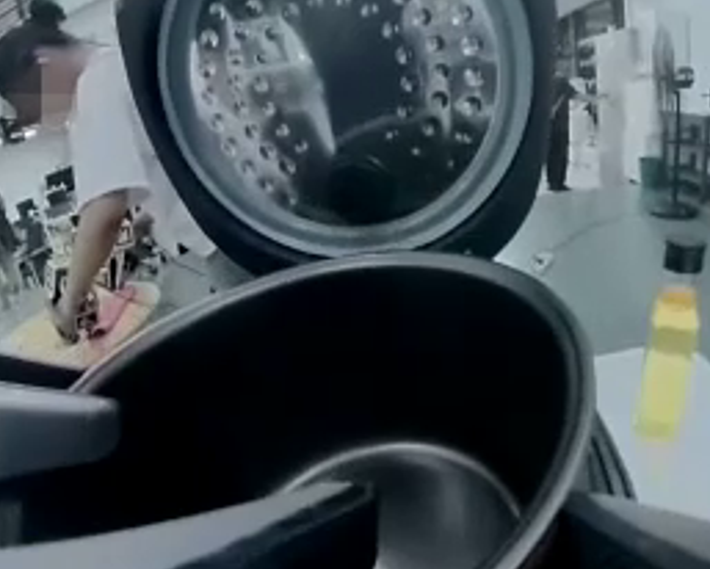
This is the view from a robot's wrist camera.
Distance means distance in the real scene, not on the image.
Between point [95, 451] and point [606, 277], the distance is 234cm.
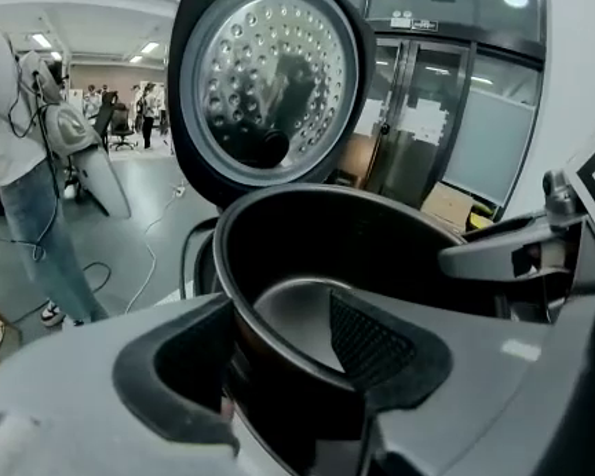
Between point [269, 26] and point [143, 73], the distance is 826cm.
